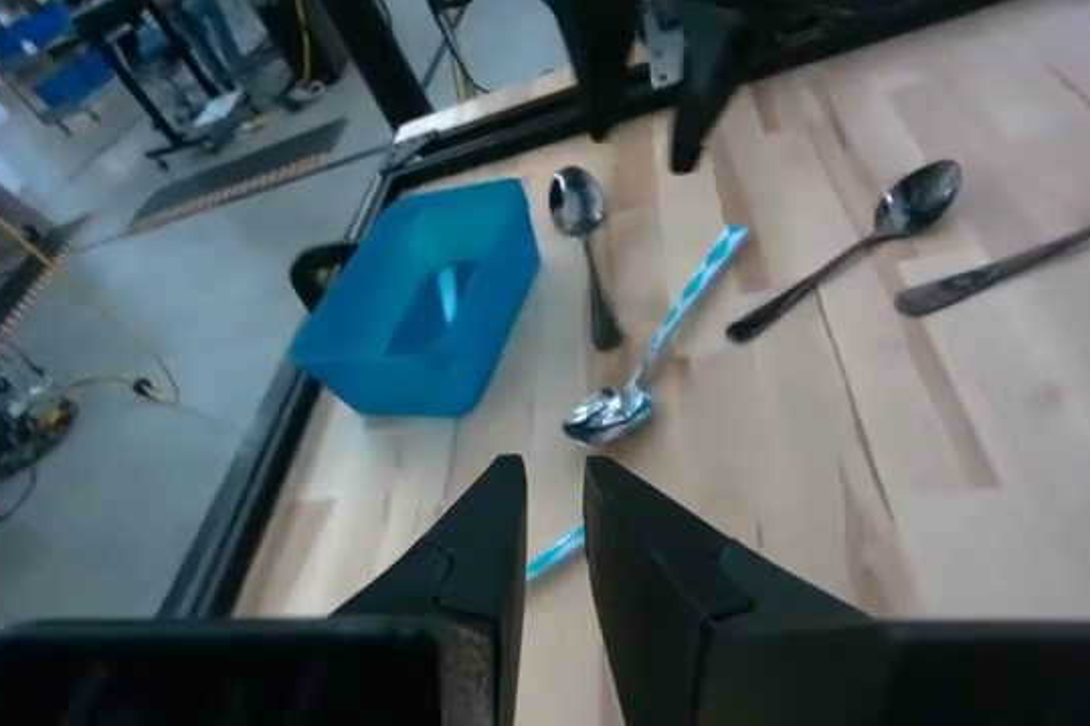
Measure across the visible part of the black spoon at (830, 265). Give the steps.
Physical span ≈ 16.9 cm
Edge pixels: (732, 340), (960, 169)
Span in the image = sqrt((960 - 732)^2 + (340 - 169)^2) = 285 px
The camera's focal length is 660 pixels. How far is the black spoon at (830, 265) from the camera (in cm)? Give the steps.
Depth = focal length * physical span / span in the image = 660 * 16.9 / 285 = 39.1 cm
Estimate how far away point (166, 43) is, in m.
4.24
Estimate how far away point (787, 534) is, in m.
0.30
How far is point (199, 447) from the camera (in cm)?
204.4
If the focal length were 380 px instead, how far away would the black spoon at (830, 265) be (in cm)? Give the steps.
Depth = focal length * physical span / span in the image = 380 * 16.9 / 285 = 22.5 cm
